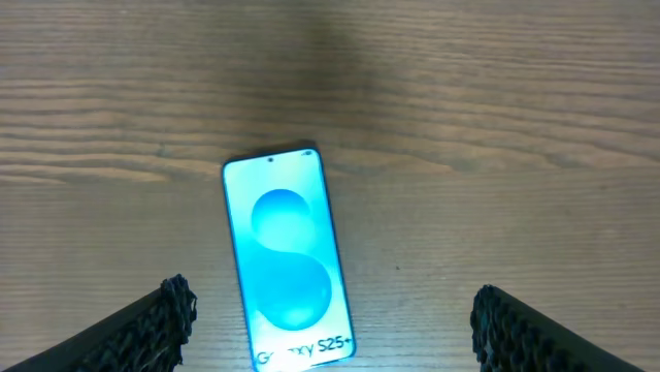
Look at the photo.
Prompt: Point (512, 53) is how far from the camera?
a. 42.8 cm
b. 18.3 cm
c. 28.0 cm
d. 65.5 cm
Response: c.

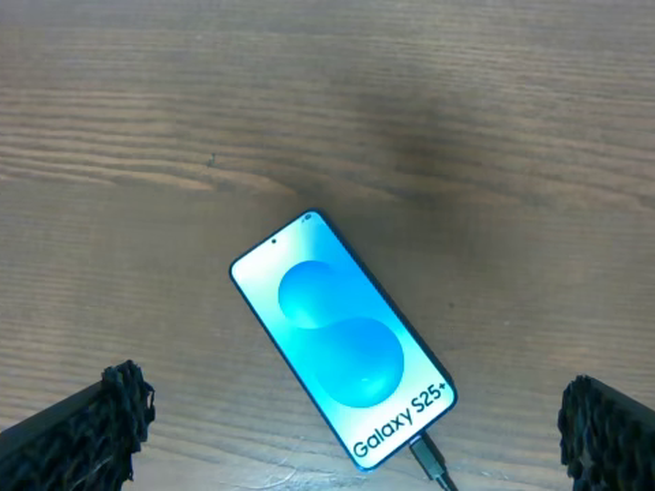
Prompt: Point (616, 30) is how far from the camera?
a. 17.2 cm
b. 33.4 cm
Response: b.

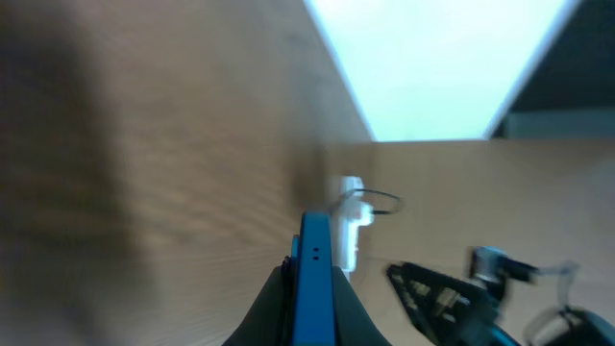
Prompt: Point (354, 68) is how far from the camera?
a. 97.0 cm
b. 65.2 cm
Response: b.

